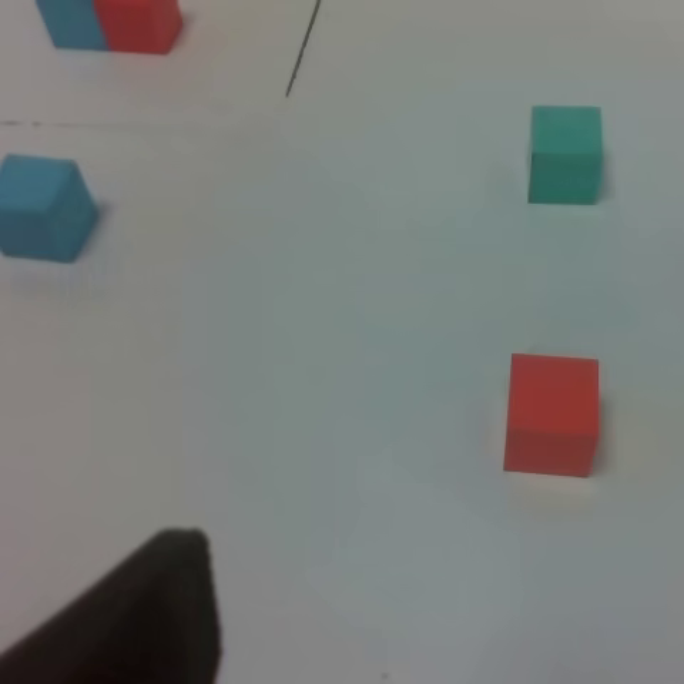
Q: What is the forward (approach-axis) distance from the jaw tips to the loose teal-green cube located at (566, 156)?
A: Looks like 16 in.
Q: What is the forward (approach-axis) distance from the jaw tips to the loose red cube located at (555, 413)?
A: Looks like 9 in.
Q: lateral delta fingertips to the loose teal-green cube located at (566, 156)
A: It comes to 3 in right.
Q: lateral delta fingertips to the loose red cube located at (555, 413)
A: 2 in right, approximately.
